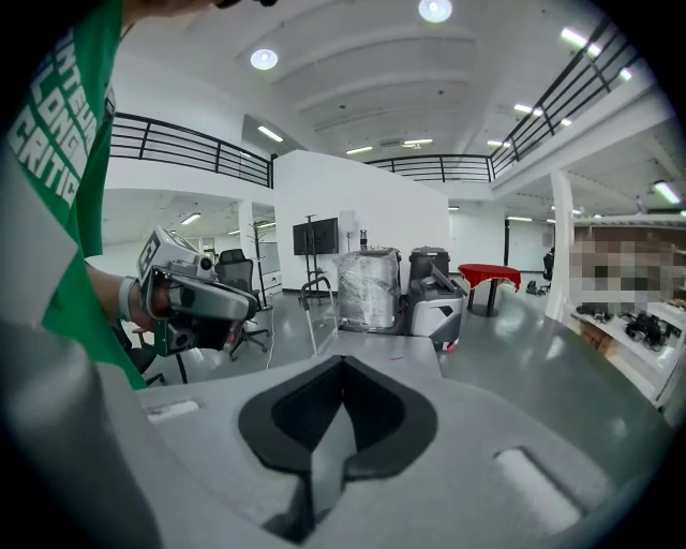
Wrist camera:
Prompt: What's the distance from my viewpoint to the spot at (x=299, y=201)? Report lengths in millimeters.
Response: About 3408mm.

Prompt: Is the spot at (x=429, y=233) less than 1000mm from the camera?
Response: No.

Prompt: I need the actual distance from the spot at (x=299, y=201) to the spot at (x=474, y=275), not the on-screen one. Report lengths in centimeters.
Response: About 362.8cm.

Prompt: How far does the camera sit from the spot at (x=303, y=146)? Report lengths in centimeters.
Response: About 469.1cm.

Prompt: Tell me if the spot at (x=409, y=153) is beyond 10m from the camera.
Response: No.

